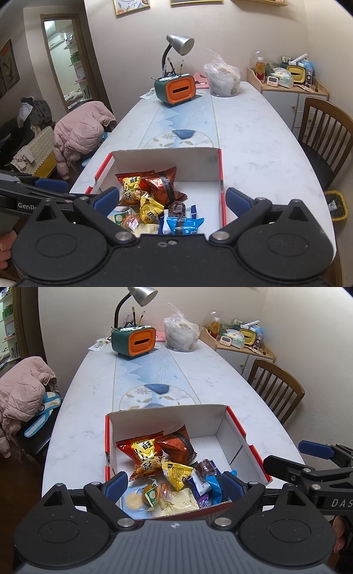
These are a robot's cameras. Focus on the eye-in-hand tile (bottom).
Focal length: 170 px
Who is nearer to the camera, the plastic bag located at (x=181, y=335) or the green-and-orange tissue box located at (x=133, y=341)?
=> The green-and-orange tissue box
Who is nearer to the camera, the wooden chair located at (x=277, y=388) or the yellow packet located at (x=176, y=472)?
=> The yellow packet
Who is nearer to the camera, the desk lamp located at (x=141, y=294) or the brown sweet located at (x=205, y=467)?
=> The brown sweet
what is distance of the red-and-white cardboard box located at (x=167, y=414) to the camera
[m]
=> 0.359 meters
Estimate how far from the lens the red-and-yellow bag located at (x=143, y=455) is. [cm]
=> 31.3 centimeters
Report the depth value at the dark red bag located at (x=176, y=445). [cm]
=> 33.5 centimeters
